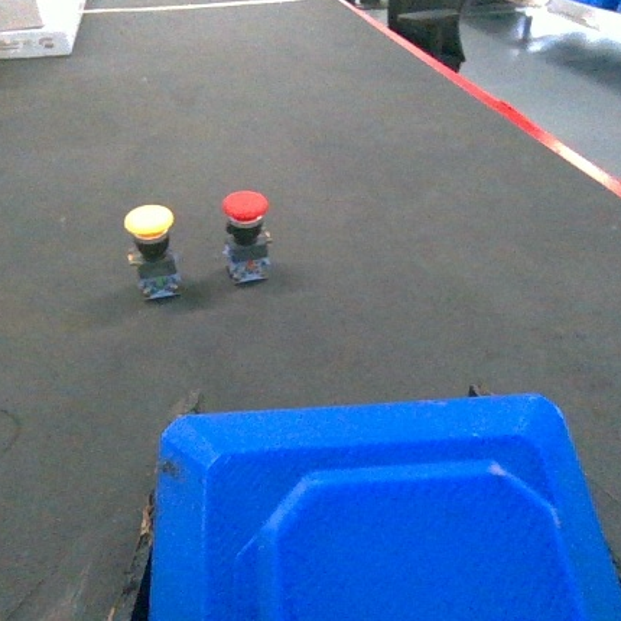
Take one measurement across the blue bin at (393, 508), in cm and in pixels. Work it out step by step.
Real size ≈ 4.9 cm
Edge pixels: (156, 508), (592, 508)
Apparent size = 592 - 156 = 436 px
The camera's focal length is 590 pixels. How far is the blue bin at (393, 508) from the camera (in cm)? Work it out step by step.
Distance = focal length × real size / apparent size = 590 × 4.9 / 436 = 6.6 cm
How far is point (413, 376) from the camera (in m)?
0.450
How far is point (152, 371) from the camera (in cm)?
45.2
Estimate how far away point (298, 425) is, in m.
0.068
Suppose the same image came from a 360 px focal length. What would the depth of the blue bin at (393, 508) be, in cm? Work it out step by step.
Distance = focal length × real size / apparent size = 360 × 4.9 / 436 = 4.0 cm
